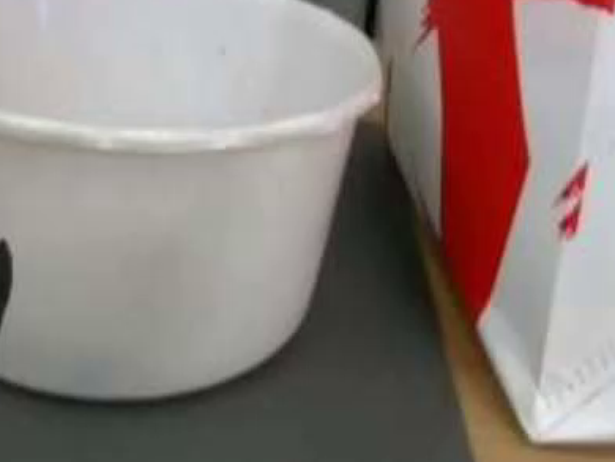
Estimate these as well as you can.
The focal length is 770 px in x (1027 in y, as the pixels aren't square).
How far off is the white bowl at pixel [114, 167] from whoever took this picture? 9.4 inches
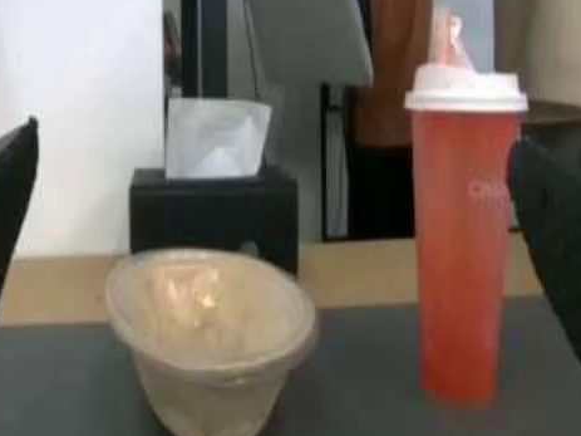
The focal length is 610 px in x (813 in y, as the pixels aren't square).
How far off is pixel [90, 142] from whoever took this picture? 31.7 inches
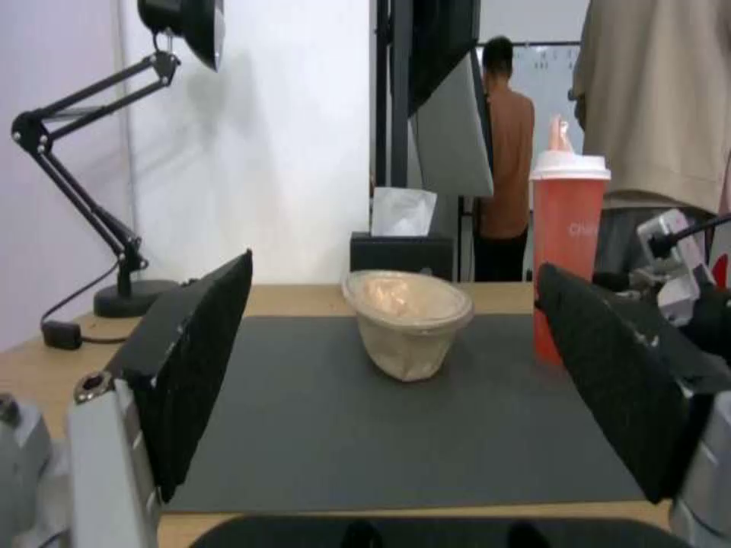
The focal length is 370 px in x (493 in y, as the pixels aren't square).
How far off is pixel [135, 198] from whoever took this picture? 32.3 inches
